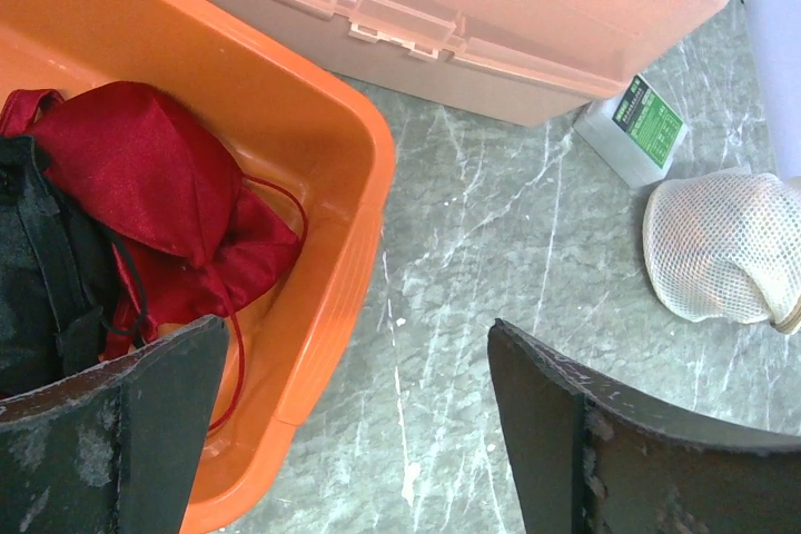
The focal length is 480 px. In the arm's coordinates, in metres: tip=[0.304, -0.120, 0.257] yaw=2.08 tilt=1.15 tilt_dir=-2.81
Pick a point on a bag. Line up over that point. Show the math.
Bag: at (10, 288)
Spot straight below the gripper: (256, 353)
Gap right in the picture ~ -0.133 m
Gap up in the picture ~ 0.025 m
Picture right, in the arm's axes = (cos(yaw), sin(yaw)) = (cos(2.08), sin(2.08)) = (-0.487, 0.873)
Picture up, in the arm's axes = (-sin(yaw), cos(yaw)) = (-0.873, -0.487)
Move = gap right * picture right + gap up * picture up = -0.133 * (-0.487, 0.873) + 0.025 * (-0.873, -0.487) = (0.043, -0.128) m
Target = tip + move = (0.304, -0.120) + (0.043, -0.128) = (0.347, -0.248) m
Distance to move = sqrt(0.043**2 + (-0.128)**2) = 0.135 m
Lined up before the move (within 0.02 m)? 0.135 >= 0.02, so no
